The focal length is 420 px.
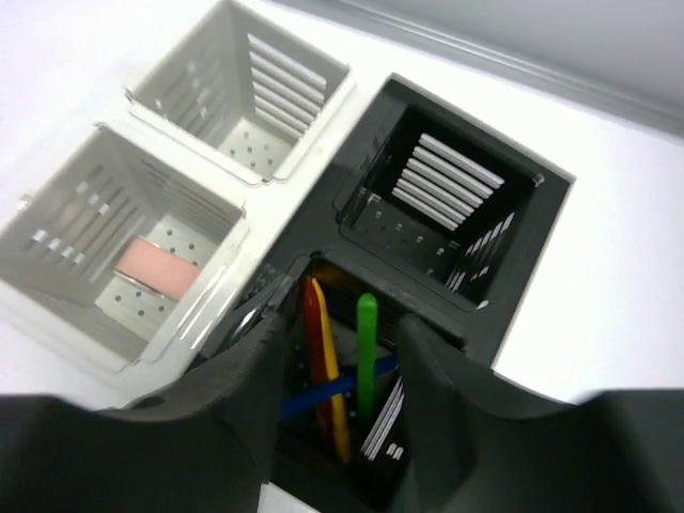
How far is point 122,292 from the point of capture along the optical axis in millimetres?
257

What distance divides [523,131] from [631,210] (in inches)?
4.55

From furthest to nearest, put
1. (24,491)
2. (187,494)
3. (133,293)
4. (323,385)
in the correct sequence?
(133,293)
(323,385)
(187,494)
(24,491)

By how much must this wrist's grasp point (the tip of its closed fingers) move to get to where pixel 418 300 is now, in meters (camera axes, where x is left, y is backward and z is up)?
(-0.032, -0.027, 0.006)

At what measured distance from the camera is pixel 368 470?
0.252 m

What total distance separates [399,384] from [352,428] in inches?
1.57

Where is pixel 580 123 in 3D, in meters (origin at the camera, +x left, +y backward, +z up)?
(-0.214, -0.381, 0.124)

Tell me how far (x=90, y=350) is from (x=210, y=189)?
0.076 meters

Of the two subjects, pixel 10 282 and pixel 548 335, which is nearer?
pixel 10 282

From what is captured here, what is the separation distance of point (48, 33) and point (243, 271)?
1.028 feet

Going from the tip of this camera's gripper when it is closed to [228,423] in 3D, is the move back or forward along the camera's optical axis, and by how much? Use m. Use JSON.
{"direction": "back", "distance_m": 0.073}

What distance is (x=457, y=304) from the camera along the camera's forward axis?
7.02 inches

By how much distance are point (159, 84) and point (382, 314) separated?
0.498 feet

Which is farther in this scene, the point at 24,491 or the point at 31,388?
the point at 31,388

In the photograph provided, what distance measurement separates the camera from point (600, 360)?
0.320 m

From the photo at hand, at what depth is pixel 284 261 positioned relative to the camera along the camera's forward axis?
0.173 m

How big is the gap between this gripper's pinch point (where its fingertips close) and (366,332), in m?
0.040

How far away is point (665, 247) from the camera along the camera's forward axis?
357 millimetres

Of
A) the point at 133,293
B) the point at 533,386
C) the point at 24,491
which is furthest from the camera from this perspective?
the point at 533,386

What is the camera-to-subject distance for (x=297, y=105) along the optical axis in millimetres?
252

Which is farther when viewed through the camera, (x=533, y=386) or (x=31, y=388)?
(x=533, y=386)

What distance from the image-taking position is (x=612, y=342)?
326 millimetres

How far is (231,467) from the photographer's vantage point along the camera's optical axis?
0.077 metres

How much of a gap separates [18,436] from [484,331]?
0.167m

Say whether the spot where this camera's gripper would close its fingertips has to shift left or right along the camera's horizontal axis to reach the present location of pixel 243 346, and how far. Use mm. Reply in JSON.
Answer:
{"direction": "left", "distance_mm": 26}

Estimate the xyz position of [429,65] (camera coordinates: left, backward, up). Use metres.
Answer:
(-0.074, -0.376, 0.174)

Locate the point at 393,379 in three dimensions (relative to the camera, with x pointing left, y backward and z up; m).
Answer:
(-0.030, -0.272, -0.078)
